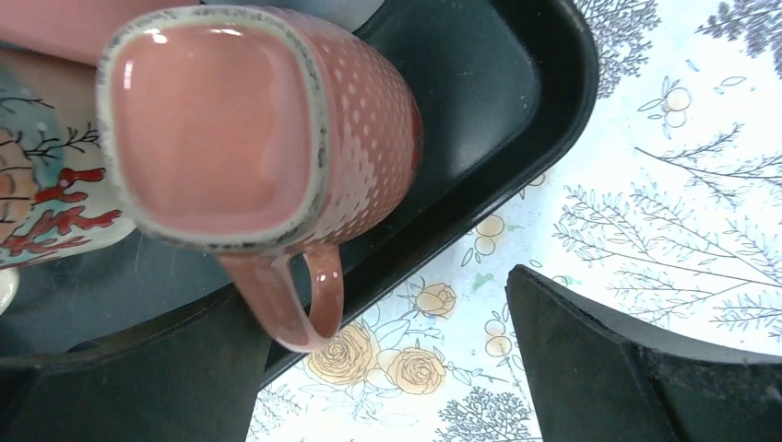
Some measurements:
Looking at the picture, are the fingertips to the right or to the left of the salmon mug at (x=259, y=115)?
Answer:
right
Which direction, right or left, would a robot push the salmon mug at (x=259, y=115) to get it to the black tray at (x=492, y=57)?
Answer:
right
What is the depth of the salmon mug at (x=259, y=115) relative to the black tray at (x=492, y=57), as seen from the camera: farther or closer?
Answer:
closer
